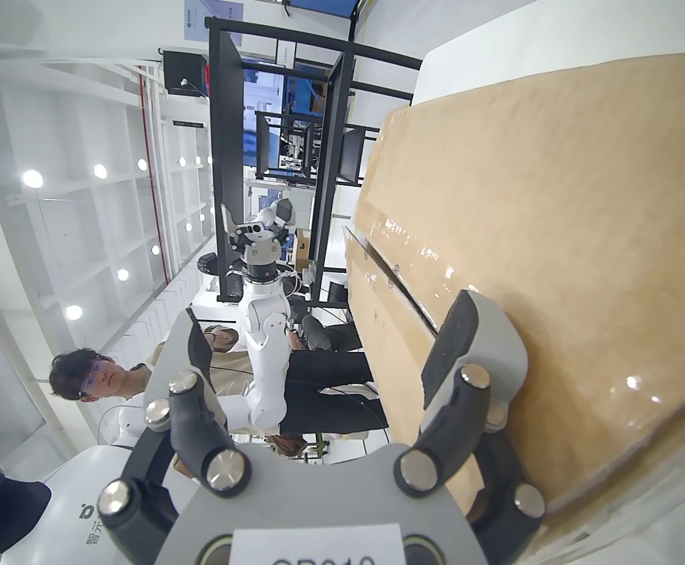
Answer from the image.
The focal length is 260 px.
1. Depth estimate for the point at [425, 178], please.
About 15.3 centimeters.
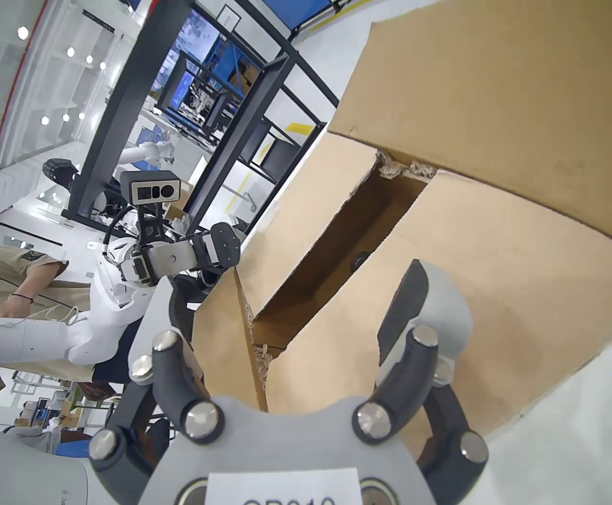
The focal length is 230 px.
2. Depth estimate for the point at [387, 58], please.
About 20.6 centimeters.
